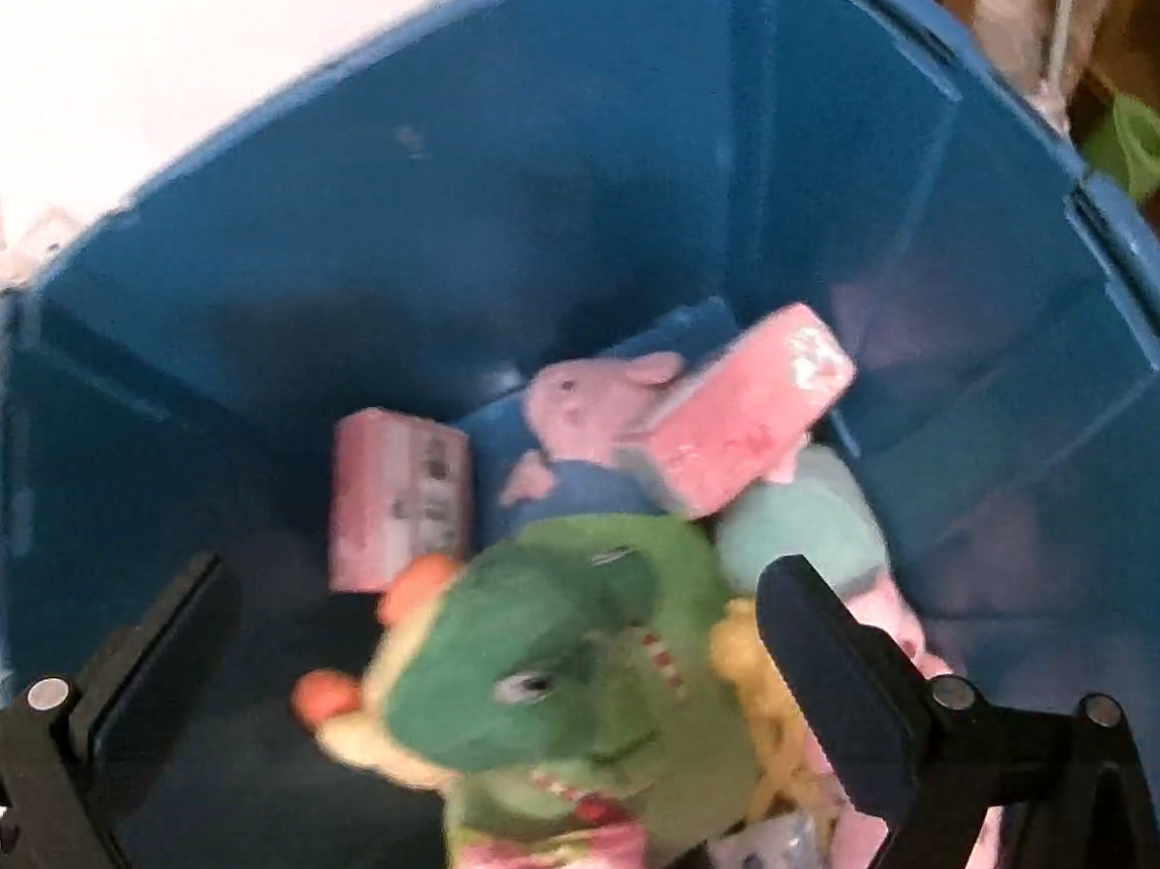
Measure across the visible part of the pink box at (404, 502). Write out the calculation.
True span ≈ 9.5 cm
Edge pixels: (331, 499), (472, 505)
Apparent span = √((472 - 331)² + (505 - 499)²) = 141 px
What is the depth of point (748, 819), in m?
0.249
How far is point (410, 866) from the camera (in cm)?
27.8
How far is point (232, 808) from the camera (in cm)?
20.8
